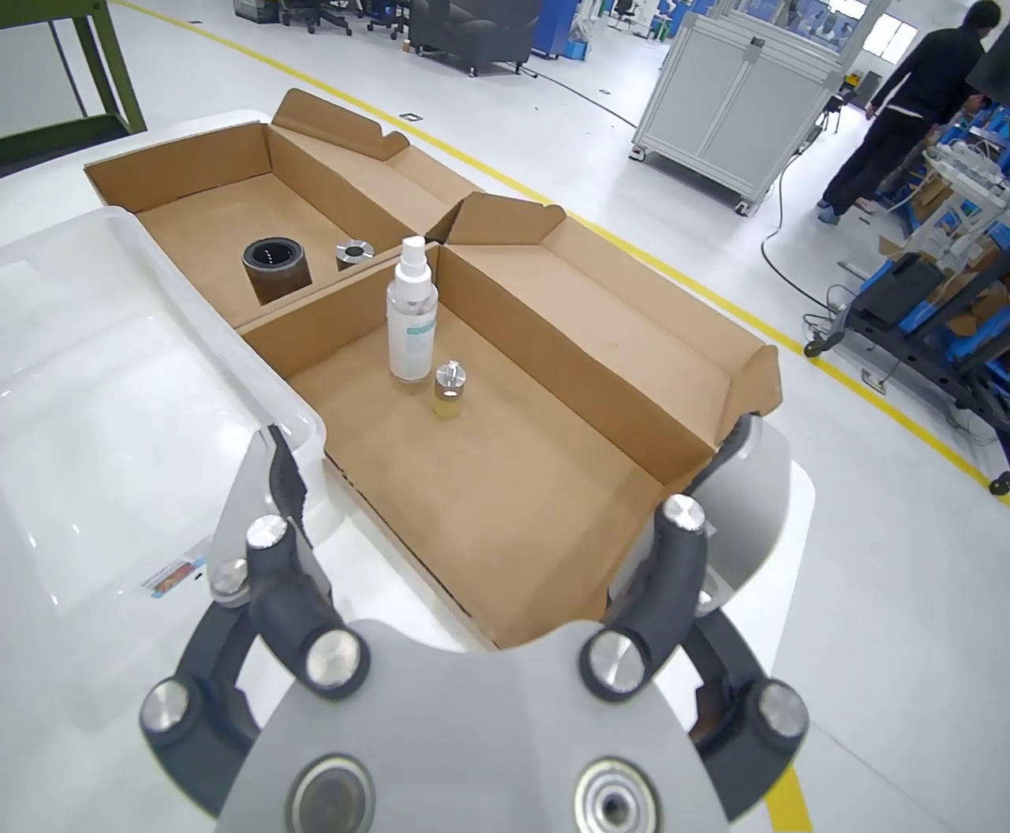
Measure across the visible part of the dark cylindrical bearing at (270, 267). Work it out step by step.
Physical size: about 5.0 cm
Opposite edges: (249, 277), (304, 253)
Size in pixels = sqrt((304 - 249)^2 + (277 - 253)^2) = 60 px
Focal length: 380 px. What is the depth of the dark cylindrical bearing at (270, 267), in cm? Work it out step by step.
Depth = focal length * physical size / size in pixels = 380 * 5.0 / 60 = 31.7 cm
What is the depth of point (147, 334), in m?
0.341
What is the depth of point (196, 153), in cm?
43.4
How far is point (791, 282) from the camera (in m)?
1.863
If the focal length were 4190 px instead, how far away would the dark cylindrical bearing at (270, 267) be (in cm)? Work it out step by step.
Depth = focal length * physical size / size in pixels = 4190 * 5.0 / 60 = 349.2 cm
